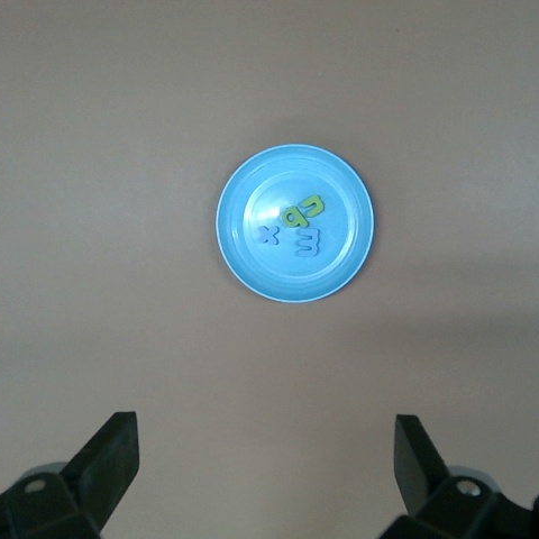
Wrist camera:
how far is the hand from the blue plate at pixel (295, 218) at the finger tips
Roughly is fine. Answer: Looks like 422 mm.
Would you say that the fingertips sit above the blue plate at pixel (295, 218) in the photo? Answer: No.
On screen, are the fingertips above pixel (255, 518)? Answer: Yes.
